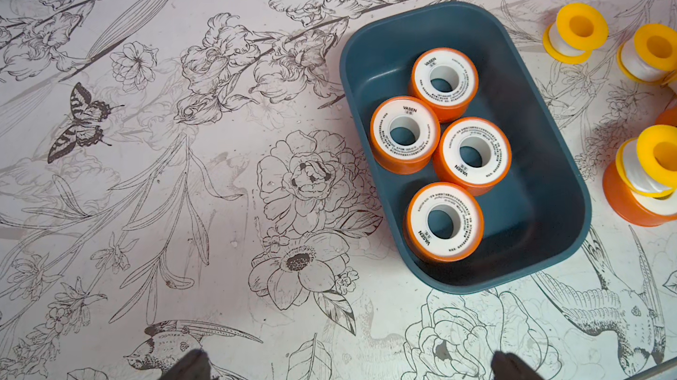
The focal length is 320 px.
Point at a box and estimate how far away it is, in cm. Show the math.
Pixel: (548, 188)
Edges: (419, 8), (513, 280)
Size in pixels = √((513 - 419)² + (280 - 8)²) = 288 px
Actual size ≈ 24.5 cm
Depth = focal length · actual size / size in pixels = 320 · 24.5 / 288 = 27.2 cm
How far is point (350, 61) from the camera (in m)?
0.314
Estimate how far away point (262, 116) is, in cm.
35.5
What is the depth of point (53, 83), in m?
0.370
